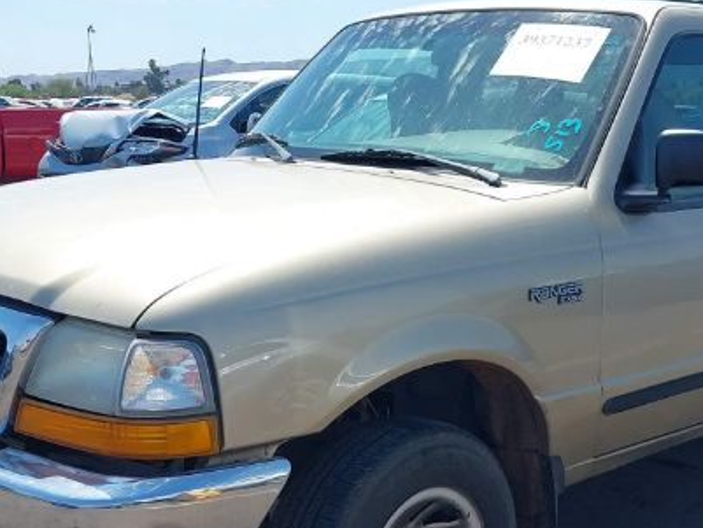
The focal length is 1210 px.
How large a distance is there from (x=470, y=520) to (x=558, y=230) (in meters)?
0.91

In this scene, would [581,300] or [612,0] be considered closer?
[581,300]

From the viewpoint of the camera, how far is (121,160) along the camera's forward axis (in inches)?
377

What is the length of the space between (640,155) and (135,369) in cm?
192

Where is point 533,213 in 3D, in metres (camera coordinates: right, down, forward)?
(0.55, -0.15, 3.62)

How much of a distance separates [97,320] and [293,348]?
47 centimetres

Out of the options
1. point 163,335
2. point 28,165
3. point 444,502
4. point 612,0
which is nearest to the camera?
point 163,335

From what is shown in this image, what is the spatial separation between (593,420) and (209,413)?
4.84 feet

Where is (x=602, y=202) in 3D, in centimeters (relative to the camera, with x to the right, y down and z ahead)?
(79, -19, 379)

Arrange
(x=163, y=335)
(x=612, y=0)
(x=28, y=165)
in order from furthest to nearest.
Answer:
(x=28, y=165)
(x=612, y=0)
(x=163, y=335)

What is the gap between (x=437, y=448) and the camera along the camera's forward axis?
3283 mm

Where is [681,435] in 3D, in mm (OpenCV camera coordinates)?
(1200, 623, 4320)

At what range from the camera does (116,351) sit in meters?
2.90

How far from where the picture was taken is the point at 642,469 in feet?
18.2

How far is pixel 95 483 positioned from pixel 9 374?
377 millimetres

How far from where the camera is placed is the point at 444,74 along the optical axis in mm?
4364

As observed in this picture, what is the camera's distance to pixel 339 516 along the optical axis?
308cm

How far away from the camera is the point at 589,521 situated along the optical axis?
16.1 ft

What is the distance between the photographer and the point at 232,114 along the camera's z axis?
10.6 m

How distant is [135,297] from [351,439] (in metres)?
0.70

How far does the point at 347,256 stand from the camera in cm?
320

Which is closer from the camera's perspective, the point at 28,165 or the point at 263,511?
the point at 263,511

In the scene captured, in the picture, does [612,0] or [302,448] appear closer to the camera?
[302,448]
